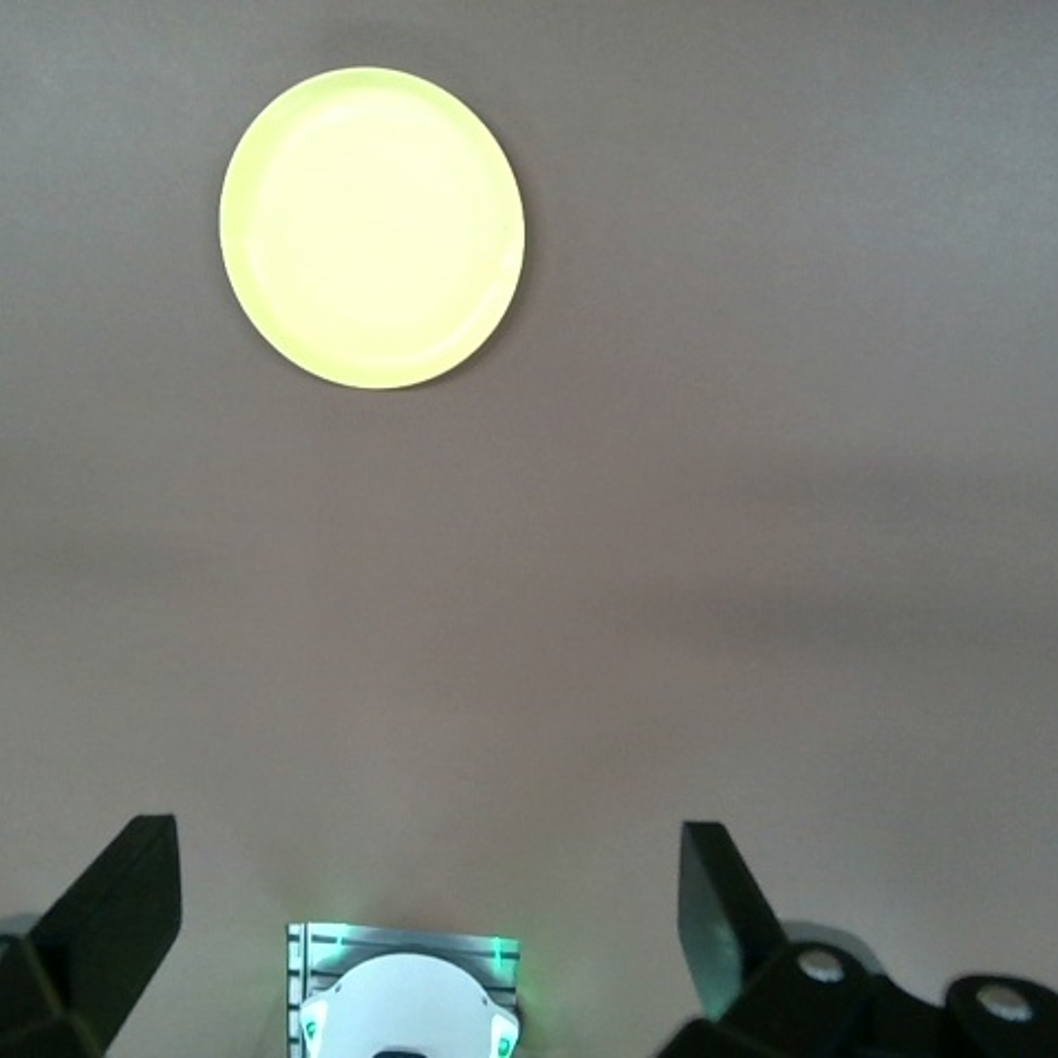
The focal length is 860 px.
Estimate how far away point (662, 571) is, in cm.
59.9
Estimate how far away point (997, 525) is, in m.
0.582
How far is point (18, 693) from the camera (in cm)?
64.1
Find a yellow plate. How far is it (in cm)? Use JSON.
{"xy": [369, 199], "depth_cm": 52.0}
